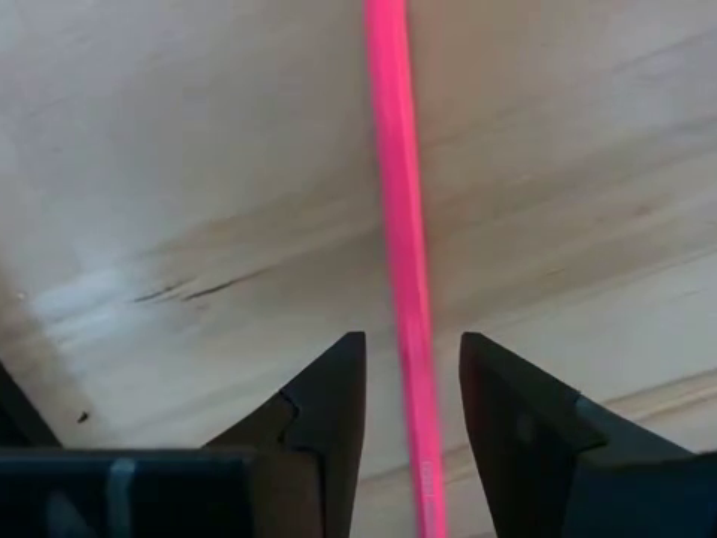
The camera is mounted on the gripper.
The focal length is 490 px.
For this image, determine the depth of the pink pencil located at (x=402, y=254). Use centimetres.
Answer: Close to 10.9 centimetres.
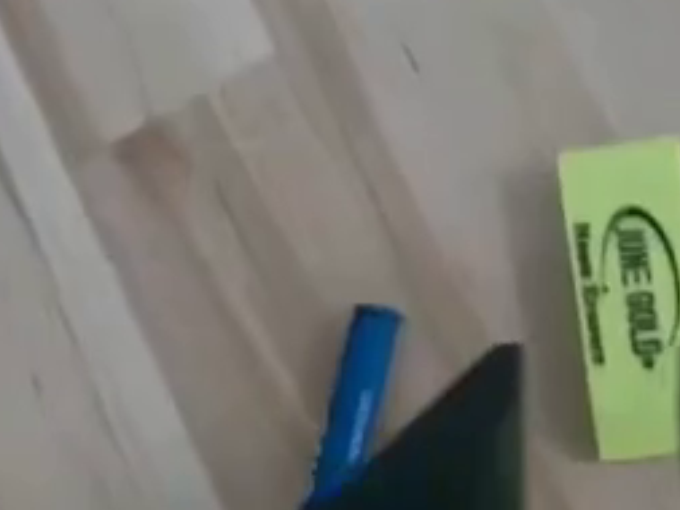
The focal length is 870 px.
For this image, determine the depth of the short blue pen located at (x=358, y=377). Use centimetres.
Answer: Close to 14.5 centimetres.
